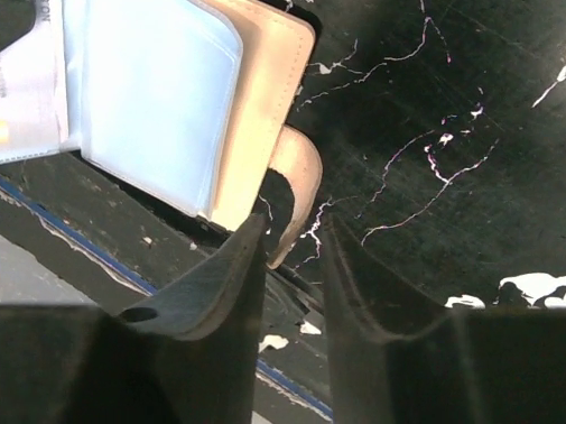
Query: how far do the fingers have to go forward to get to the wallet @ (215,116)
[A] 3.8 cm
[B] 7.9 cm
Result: [A]
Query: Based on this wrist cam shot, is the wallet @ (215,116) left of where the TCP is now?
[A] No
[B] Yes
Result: [B]
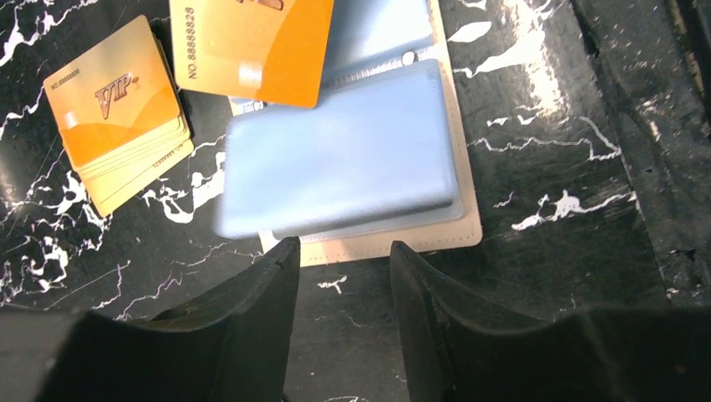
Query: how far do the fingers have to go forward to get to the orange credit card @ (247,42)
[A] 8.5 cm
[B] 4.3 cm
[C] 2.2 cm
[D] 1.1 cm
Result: [B]
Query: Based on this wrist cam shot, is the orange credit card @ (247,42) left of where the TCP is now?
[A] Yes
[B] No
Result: [A]
